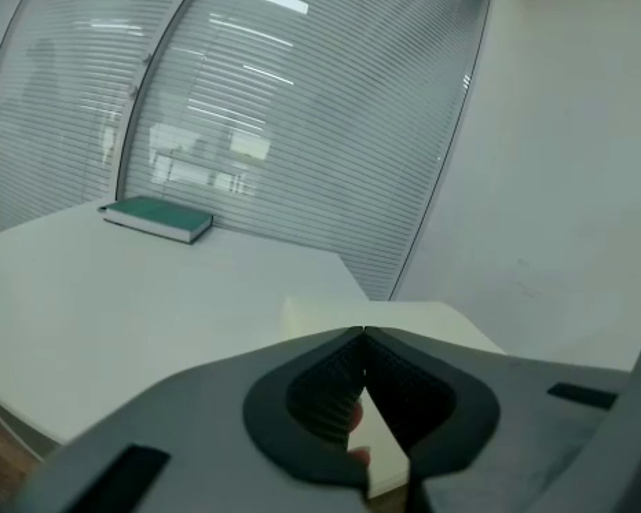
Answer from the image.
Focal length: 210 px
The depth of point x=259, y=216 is 0.655 m.
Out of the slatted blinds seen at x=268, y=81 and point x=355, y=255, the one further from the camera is point x=355, y=255.
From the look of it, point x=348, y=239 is 0.735 m from the camera.
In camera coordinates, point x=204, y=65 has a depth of 0.439 m.
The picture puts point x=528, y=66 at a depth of 0.357 m.
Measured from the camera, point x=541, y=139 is 0.413 m away.
